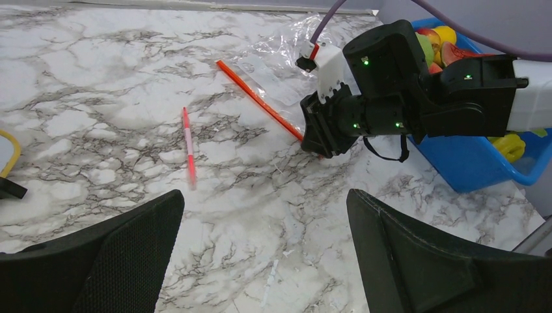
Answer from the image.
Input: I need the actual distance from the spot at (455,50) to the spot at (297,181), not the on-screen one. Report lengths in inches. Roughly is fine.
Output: It's about 18 in.
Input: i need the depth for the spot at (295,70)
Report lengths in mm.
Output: 606 mm, roughly.
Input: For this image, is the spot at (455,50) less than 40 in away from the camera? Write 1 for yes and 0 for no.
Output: 1
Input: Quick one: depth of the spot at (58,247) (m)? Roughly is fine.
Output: 0.07 m from the camera.
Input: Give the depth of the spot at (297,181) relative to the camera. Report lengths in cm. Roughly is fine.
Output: The depth is 46 cm.
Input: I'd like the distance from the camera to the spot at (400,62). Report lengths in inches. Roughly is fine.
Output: I'd say 11 in.
